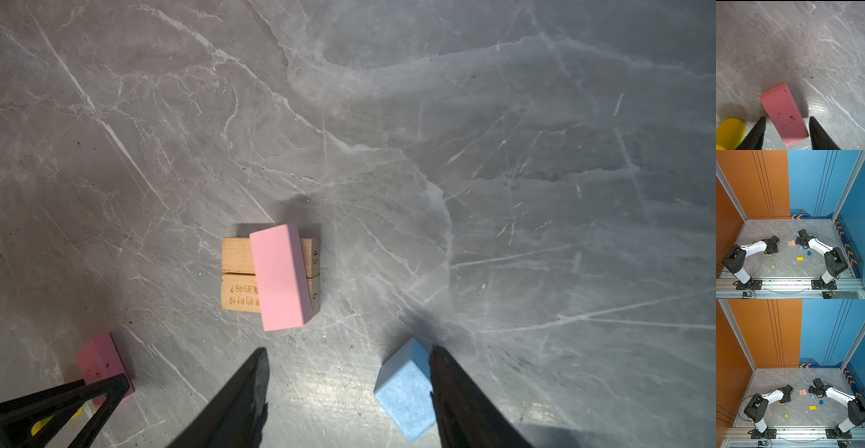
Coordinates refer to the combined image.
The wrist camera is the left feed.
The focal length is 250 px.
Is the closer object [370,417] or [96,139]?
[370,417]

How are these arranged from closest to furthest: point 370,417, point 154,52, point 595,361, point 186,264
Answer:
1. point 595,361
2. point 370,417
3. point 186,264
4. point 154,52

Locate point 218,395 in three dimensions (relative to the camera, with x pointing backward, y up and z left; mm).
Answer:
(-71, -47, 37)

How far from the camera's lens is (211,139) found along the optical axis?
0.218 m

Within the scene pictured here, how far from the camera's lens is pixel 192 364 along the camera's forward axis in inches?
8.40

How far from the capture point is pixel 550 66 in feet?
0.483

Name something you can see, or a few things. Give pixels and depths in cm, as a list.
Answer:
- pink bar [280, 277]: 16.0 cm

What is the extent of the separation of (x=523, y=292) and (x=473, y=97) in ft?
0.377

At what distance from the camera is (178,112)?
230mm

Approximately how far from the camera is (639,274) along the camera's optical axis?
0.431ft

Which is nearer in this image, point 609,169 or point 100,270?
point 609,169

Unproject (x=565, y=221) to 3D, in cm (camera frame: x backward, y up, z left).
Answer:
(-14.2, -0.2, -12.2)

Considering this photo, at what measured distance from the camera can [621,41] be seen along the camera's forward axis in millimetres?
138

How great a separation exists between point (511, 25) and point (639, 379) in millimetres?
197

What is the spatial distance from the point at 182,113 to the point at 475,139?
0.245 meters

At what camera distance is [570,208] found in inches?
5.57

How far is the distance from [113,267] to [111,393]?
4.10 inches

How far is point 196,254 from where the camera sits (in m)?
0.217
